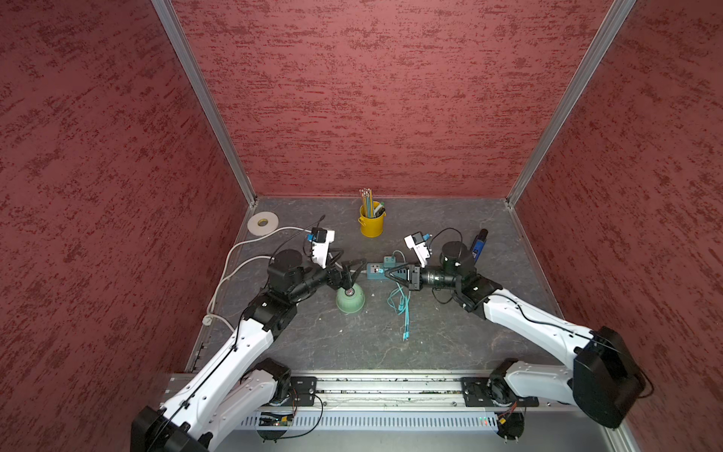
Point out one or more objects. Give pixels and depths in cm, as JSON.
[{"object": "white tape roll", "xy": [257, 226], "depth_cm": 112.0}, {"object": "yellow metal bucket", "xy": [372, 227], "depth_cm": 106.1}, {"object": "pencils bundle in bucket", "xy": [368, 213], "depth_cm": 104.2}]
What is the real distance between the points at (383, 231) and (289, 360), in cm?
56.9
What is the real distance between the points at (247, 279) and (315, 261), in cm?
43.3
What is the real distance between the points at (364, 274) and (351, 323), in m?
0.176
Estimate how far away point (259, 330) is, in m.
0.514
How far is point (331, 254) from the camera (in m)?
1.036
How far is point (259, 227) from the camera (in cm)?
112.5
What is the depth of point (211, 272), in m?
0.970
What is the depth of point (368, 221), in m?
1.031
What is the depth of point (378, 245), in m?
1.068
